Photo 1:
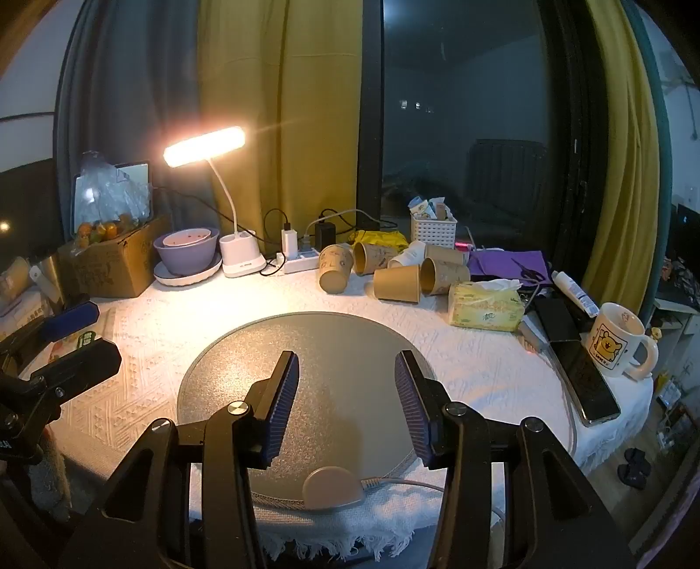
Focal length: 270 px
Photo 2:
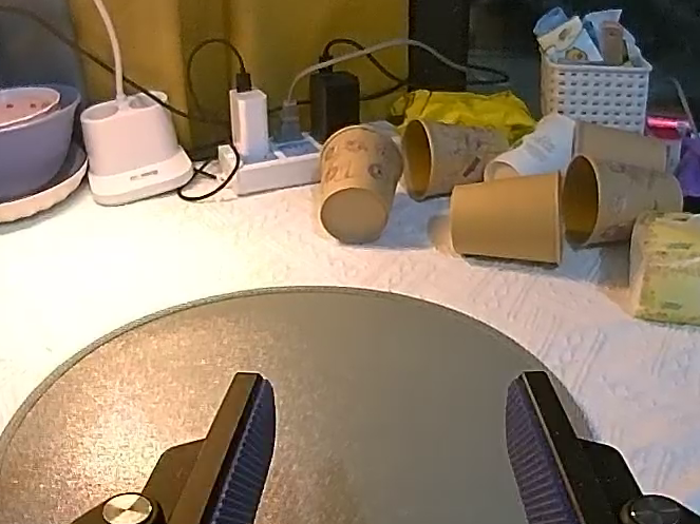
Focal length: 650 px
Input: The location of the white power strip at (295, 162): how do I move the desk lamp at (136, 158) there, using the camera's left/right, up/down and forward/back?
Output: right by 15.9 cm, then down by 0.7 cm, then forward by 0.0 cm
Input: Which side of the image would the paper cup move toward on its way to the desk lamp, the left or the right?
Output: left
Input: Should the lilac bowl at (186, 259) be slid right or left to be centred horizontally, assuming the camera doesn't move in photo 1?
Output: right
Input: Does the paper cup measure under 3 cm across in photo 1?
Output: no
